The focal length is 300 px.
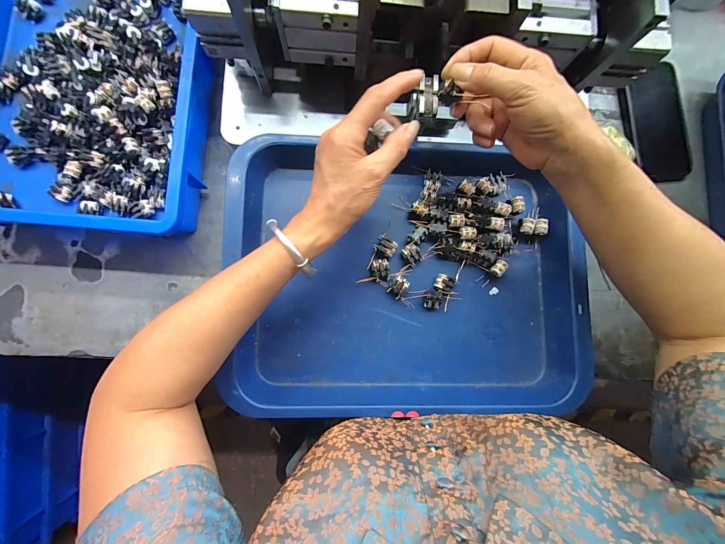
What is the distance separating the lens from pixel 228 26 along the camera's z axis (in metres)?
0.268

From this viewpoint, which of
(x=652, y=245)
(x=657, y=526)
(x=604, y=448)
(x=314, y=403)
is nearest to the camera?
(x=657, y=526)

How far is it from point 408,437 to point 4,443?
0.745 meters

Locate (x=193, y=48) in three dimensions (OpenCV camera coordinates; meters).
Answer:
(-0.174, -0.230, 0.313)

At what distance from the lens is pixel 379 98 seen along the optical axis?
22.5 centimetres

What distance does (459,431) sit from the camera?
0.838 ft

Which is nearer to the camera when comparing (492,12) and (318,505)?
(318,505)

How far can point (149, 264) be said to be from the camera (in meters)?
0.372

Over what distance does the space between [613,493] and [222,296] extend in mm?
289

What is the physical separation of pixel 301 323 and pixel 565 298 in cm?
29.7

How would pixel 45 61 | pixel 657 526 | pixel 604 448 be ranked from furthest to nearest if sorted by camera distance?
1. pixel 45 61
2. pixel 604 448
3. pixel 657 526

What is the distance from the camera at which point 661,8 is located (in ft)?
0.804

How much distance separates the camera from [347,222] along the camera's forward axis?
0.815 feet

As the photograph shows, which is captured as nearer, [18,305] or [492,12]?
[492,12]

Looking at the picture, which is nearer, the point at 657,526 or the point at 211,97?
the point at 657,526

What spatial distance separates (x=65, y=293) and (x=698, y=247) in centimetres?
62.3

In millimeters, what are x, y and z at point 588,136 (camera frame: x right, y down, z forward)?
(168, -101, 227)

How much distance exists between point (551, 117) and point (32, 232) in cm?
56.3

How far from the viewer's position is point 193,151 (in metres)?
0.343

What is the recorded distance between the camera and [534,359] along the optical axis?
14.20 inches

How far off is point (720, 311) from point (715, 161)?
0.330 metres

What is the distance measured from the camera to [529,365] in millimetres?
360

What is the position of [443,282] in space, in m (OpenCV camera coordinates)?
(0.092, 0.012, 0.345)
